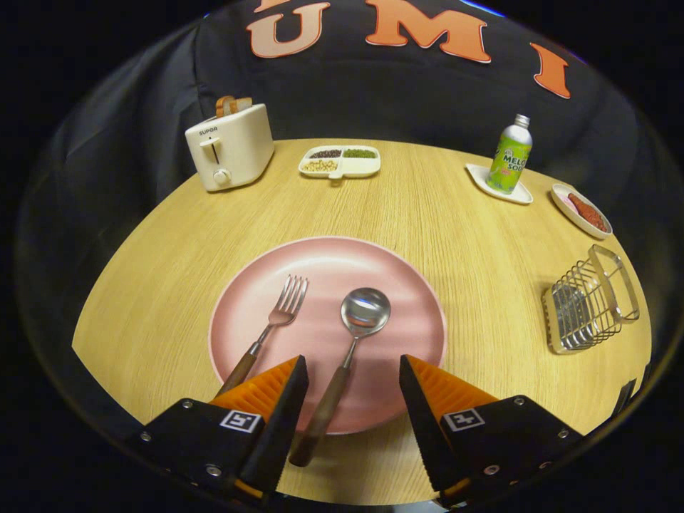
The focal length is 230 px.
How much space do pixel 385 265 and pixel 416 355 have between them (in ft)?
0.36

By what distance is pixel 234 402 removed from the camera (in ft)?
0.26

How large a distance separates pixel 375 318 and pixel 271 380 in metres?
0.11

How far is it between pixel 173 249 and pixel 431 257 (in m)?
0.38

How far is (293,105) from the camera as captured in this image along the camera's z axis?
60.2 cm

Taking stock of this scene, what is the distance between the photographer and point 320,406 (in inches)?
5.28

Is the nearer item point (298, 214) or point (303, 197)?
point (298, 214)

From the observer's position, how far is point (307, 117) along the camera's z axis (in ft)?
2.07

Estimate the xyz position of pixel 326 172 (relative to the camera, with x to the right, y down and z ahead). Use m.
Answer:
(-0.029, -0.172, 0.392)

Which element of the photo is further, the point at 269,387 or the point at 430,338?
the point at 430,338

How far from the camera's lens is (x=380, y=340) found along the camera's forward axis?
0.624 ft

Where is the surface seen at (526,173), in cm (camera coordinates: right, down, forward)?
(51.5, -28.0, 46.3)

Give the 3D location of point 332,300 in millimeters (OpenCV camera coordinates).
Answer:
(-10, 49, 223)

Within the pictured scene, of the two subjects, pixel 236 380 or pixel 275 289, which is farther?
pixel 275 289

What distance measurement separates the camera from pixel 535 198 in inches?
14.39

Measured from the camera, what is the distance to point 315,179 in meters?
0.41

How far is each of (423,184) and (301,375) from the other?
15.45 inches

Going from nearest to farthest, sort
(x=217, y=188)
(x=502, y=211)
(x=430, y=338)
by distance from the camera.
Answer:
(x=430, y=338)
(x=502, y=211)
(x=217, y=188)

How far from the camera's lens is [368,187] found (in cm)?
38.3

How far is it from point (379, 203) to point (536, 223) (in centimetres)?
29.3

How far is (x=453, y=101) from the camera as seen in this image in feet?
1.50

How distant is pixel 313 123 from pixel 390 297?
71.4 centimetres

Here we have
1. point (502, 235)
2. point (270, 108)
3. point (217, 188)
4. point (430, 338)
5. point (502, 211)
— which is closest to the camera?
point (430, 338)
